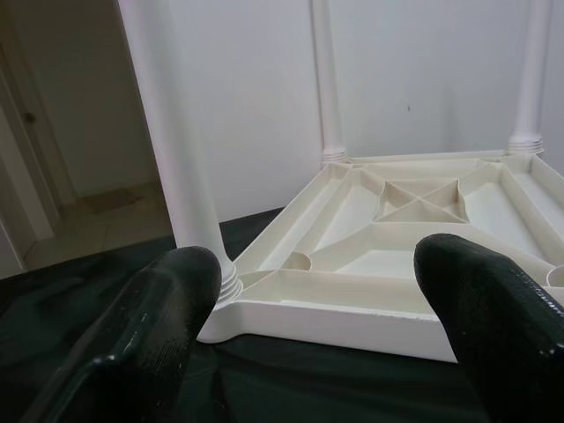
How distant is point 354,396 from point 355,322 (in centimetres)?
5.0

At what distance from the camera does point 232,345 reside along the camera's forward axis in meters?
0.318

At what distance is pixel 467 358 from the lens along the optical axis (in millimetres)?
79

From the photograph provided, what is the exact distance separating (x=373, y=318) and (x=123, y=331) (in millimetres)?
231

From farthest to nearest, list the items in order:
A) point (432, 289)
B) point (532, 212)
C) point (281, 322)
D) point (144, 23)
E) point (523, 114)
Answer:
point (523, 114), point (532, 212), point (281, 322), point (144, 23), point (432, 289)

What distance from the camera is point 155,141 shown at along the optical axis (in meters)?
0.261

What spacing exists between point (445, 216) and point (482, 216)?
60 millimetres

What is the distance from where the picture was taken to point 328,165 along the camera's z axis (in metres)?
0.651

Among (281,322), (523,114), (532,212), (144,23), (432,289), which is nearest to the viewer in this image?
(432,289)

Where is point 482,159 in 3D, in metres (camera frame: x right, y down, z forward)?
(0.308, -0.083, 0.562)

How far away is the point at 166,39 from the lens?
9.20 inches

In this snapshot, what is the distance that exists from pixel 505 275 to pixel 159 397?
71 mm

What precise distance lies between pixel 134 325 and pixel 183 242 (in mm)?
239

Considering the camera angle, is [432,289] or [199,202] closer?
[432,289]

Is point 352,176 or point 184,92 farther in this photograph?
point 352,176

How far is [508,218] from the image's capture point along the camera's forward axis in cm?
44.8

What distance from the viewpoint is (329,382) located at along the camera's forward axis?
10.58 inches

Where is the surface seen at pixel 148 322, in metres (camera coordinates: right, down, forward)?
(-0.024, 0.020, 0.064)

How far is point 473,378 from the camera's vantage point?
0.078 metres

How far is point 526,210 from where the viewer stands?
0.419m

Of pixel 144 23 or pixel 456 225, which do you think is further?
pixel 456 225

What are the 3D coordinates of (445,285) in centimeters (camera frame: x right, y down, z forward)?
(3.9, 1.8, 8.9)

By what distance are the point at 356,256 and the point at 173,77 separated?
266mm
